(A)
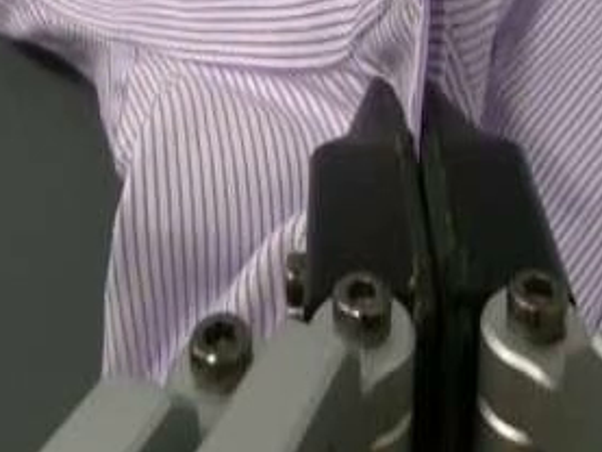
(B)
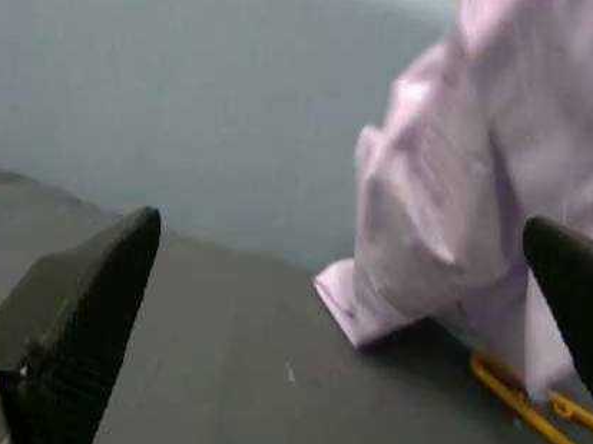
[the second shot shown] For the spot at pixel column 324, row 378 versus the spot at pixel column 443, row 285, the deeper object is the spot at pixel column 324, row 378.
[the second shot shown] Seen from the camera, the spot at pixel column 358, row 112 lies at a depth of 27.9 inches.
